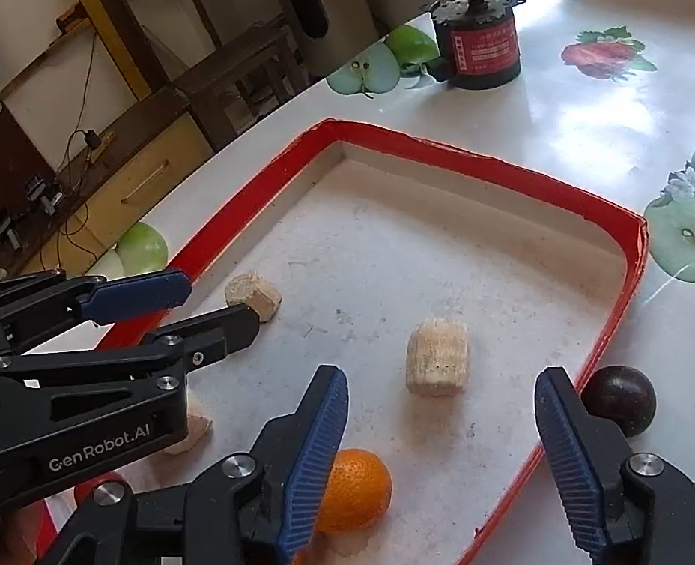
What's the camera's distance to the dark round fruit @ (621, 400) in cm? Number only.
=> 13.3
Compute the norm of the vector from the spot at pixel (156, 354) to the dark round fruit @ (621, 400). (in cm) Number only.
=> 15.6
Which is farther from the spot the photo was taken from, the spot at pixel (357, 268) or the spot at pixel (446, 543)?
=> spot at pixel (357, 268)
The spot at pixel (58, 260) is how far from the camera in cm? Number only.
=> 149.4
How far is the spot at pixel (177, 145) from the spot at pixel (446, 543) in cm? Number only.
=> 175.0
